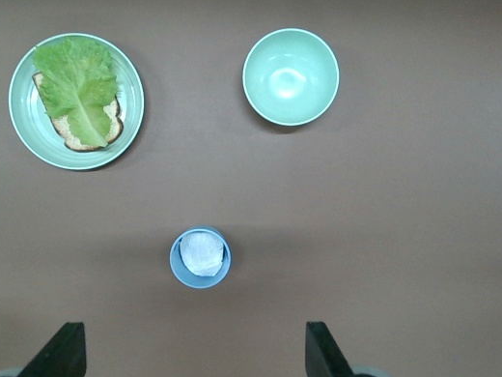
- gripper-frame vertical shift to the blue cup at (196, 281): 104 millimeters down
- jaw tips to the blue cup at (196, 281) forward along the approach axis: 367 millimeters
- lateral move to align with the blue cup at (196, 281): 25 millimeters left
